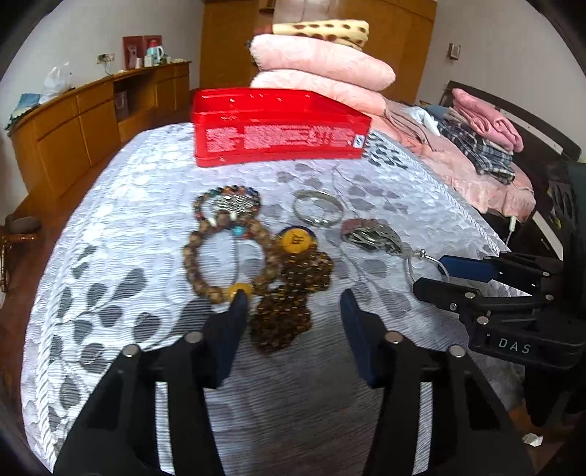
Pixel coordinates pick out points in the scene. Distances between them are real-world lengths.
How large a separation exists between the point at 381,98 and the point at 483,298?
107.3cm

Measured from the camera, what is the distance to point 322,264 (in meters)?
0.150

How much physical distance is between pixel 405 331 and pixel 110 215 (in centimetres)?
27.5

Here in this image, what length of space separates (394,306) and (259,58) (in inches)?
40.93

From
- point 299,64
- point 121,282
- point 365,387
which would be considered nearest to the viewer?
point 365,387

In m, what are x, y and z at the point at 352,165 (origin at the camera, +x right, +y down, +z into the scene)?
(0.082, -0.105, 0.298)

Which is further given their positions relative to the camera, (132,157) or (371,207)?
(132,157)

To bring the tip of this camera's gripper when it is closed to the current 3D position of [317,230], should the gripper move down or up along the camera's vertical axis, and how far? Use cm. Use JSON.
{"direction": "up", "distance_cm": 4.4}

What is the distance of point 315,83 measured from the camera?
791 millimetres

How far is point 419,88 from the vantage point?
248.3 centimetres

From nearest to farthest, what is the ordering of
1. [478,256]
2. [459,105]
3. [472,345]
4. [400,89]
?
[472,345] → [478,256] → [459,105] → [400,89]

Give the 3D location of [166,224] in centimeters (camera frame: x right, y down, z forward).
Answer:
(-11.0, -1.4, 17.1)

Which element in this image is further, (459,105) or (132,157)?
(459,105)

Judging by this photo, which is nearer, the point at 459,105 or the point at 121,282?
the point at 121,282

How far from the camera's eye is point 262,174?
24.6cm

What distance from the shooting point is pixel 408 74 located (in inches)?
93.47

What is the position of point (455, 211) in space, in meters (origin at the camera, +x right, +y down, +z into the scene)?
(0.230, -0.042, 0.261)

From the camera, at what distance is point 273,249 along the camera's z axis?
6.07 inches

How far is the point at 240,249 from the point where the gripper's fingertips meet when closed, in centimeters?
5.8

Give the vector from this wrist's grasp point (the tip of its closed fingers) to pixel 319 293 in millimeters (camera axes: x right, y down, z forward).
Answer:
(17, 0, 15)

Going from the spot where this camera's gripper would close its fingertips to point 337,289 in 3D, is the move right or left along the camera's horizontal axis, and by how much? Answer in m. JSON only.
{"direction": "right", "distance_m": 0.029}

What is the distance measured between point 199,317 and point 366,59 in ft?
3.560

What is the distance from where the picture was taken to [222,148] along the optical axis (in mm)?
235

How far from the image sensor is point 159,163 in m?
0.244

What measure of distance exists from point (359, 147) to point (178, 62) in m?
2.615

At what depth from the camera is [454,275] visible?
16.0cm

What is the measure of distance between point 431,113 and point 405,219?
7.339ft
